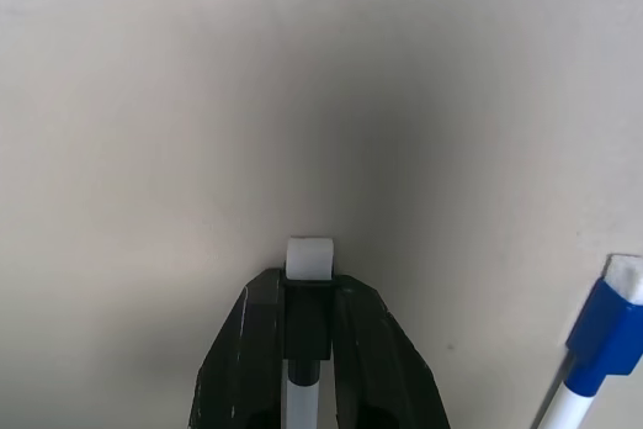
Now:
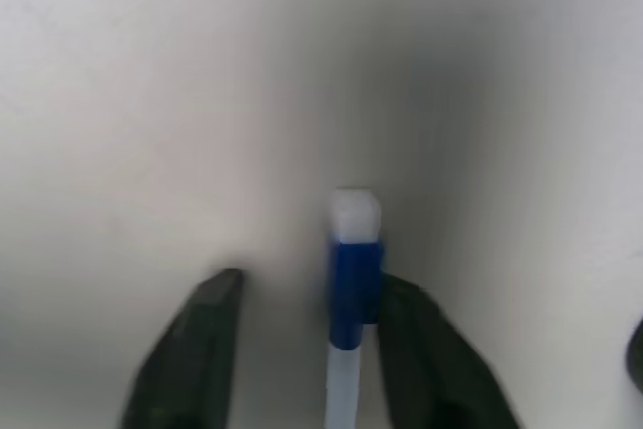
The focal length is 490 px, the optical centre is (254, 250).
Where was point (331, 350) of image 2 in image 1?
[568, 398]
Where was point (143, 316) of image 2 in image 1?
hidden
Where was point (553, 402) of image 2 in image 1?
out of view
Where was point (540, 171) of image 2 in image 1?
out of view
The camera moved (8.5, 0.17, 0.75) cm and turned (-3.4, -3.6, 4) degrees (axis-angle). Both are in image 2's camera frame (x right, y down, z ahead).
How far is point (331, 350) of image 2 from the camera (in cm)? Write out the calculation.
Match in image 1: (568, 398)
Lens distortion: small
With the camera's turn undone = (568, 398) rotated by (3.4, 3.6, -4) degrees = (617, 349)
Shift in x = 617 − 331 = 286 px
Pixels from centre = 617 − 254 = 363 px
Depth = (focal length × move right − pixels from centre × move ahead) ÷ shift = (490 × 8.5 − 363 × 0.75) ÷ 286 = (4165 − 272.25) ÷ 286 = 3892.75 ÷ 286 = 13.6 cm
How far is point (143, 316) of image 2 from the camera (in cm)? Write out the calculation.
Match in image 1: hidden, so can't triangulate
Depth ≈ 13.1 cm
